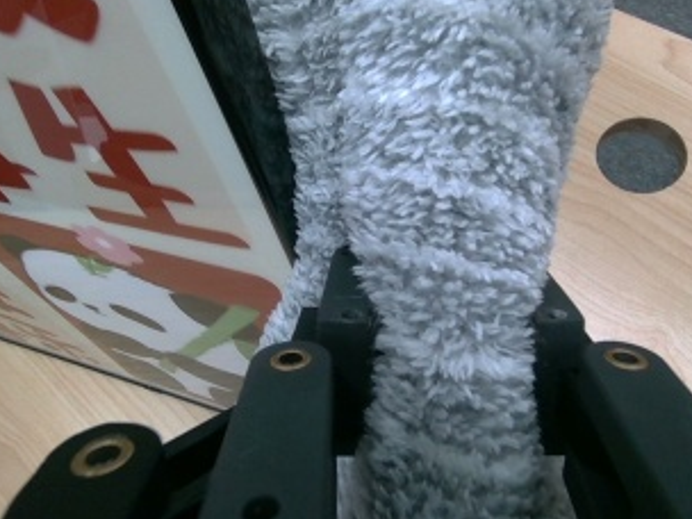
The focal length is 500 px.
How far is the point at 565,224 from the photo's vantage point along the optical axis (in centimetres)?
27.5

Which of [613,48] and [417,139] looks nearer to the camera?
[417,139]

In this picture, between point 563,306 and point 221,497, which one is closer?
point 221,497

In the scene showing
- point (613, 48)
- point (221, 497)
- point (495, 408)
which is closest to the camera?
point (221, 497)

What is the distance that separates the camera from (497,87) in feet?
0.246

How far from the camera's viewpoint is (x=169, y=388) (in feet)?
0.963

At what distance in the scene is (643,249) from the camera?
10.19 inches

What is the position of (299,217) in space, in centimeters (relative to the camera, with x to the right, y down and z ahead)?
(-0.9, -0.8, 10.0)

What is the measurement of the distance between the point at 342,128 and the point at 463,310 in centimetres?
3.7

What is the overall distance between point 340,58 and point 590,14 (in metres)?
0.042

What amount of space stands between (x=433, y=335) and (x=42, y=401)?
34.5 cm

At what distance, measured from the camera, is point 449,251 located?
0.250ft

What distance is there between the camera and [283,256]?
111mm

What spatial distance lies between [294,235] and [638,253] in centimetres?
23.0

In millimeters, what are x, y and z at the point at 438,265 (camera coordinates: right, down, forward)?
(14, 1, 76)

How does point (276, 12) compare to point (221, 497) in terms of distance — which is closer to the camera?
point (221, 497)

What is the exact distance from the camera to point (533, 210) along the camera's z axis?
77 mm

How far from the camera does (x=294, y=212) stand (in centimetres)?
10.0

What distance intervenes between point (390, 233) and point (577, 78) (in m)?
0.042

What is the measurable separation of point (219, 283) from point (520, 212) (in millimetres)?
104

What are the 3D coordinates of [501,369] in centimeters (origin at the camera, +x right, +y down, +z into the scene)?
(2.4, 1.7, 7.4)

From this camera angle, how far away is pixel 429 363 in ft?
0.250

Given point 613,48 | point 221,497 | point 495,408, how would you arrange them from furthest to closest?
point 613,48
point 495,408
point 221,497
